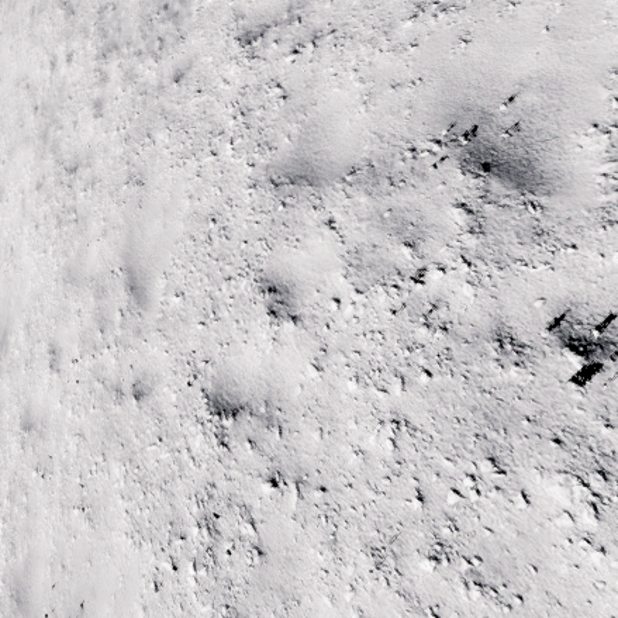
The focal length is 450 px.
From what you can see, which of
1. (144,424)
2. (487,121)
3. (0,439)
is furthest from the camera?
(0,439)

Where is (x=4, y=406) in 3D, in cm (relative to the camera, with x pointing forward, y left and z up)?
(702, 485, -156)

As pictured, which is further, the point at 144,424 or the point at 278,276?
the point at 144,424

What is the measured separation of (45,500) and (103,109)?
5.96m

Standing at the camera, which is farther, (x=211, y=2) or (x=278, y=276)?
(x=211, y=2)

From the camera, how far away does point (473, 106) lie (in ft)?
11.1

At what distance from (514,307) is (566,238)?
501 mm

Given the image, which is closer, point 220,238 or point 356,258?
point 356,258

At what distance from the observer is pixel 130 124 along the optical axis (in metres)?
6.67

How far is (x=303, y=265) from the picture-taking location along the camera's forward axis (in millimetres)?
3882

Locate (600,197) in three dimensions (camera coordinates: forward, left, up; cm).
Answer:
(273, -172, 65)

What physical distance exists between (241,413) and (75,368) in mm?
3190

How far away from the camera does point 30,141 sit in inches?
376

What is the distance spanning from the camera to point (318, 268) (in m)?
3.78

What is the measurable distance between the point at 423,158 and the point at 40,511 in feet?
19.6

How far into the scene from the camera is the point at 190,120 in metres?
5.64

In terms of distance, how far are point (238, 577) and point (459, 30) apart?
15.1 ft

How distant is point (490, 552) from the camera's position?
2.49m

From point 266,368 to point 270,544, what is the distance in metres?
1.36

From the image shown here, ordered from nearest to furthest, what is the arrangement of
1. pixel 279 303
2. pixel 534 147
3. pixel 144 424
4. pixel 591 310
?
pixel 591 310
pixel 534 147
pixel 279 303
pixel 144 424

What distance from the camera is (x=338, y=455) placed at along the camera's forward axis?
10.5 feet

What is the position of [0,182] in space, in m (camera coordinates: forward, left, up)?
(10.23, 6.97, 2.83)

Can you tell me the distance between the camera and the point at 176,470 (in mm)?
4120
